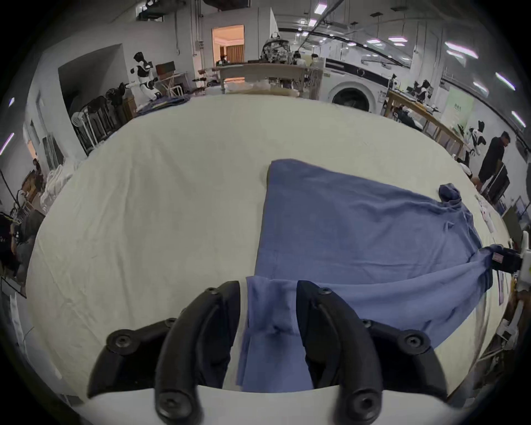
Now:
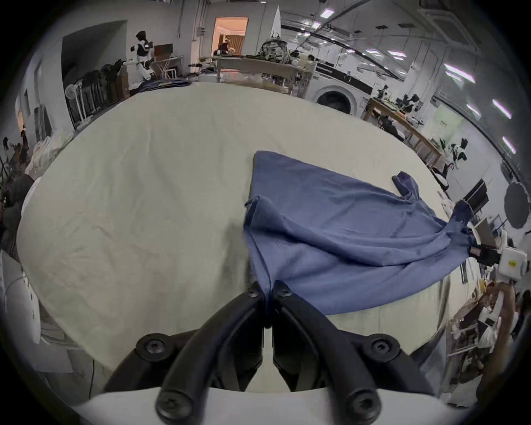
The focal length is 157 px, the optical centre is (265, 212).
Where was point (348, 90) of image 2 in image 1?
[363, 85]
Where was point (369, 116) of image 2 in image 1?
[388, 111]
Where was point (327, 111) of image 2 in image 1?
[346, 110]
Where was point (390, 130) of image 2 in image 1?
[408, 122]
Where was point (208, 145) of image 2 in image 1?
[198, 195]
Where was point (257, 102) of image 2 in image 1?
[265, 112]
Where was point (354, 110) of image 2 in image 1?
[373, 106]
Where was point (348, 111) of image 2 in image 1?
[366, 108]
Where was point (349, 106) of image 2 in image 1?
[367, 103]
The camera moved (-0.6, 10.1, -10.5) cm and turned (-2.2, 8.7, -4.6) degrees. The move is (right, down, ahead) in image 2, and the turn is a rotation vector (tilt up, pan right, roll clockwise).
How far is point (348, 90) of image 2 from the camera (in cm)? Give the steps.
In image 1: (363, 85)
Lens distortion: too large to triangulate
Depth: about 99.7 cm
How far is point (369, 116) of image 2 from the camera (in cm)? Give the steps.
In image 1: (388, 111)
Lens distortion: too large to triangulate
Depth: about 121.8 cm
